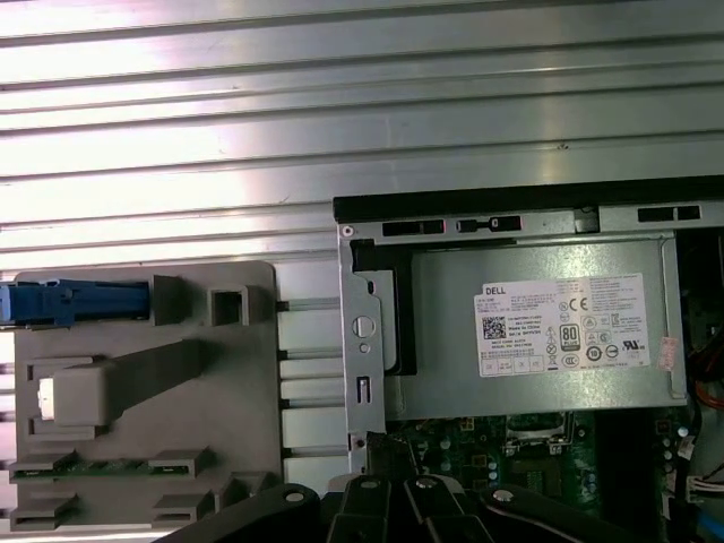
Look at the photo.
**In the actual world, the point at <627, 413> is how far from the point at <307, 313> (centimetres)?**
Approx. 25.8 cm.

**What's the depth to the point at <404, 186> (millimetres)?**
Approx. 364 mm.

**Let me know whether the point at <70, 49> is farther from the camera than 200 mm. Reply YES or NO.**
YES.

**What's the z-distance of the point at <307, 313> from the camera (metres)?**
Approx. 0.364 m.

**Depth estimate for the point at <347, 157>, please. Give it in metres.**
Approx. 0.366 m.

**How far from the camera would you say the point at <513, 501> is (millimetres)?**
Approx. 100 mm.

